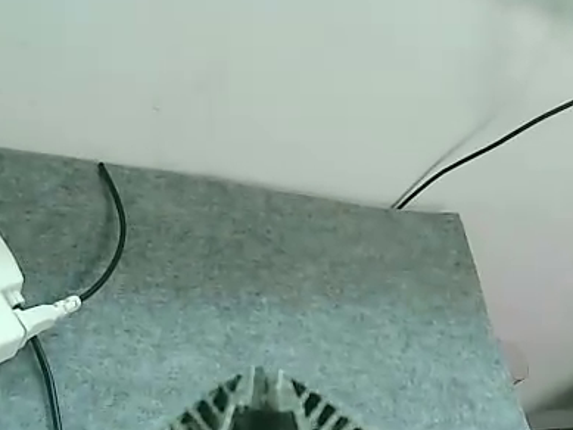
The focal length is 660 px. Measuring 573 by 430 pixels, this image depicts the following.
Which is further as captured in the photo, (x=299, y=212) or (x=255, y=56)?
(x=299, y=212)

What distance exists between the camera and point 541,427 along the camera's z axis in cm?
129.9

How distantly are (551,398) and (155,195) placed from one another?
941mm

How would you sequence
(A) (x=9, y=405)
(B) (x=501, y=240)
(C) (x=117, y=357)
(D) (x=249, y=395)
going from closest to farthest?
(D) (x=249, y=395) → (A) (x=9, y=405) → (C) (x=117, y=357) → (B) (x=501, y=240)

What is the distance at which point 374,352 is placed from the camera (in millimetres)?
469

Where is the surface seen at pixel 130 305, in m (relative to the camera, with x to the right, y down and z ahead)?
(-0.096, 0.056, 0.412)

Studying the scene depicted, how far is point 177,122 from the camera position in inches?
17.71

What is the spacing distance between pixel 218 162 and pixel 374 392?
0.652ft

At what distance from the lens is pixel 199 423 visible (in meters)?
0.11

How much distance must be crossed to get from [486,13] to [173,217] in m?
0.24

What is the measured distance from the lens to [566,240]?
2.227 ft

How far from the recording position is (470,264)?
1.871ft

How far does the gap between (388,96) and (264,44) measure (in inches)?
4.06

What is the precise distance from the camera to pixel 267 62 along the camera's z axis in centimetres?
42.0

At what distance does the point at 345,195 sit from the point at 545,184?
186mm

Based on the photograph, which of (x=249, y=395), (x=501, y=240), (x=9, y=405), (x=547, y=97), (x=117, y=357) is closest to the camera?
(x=249, y=395)

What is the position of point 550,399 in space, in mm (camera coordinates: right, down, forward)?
(471, 330, 1150)

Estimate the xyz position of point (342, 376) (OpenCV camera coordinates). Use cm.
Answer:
(3.8, 11.0, 44.5)

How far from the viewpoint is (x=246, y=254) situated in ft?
1.55

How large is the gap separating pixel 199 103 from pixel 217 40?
52 millimetres

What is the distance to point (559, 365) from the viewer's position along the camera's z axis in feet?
3.31

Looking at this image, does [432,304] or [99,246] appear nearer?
[99,246]

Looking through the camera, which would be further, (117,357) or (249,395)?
(117,357)
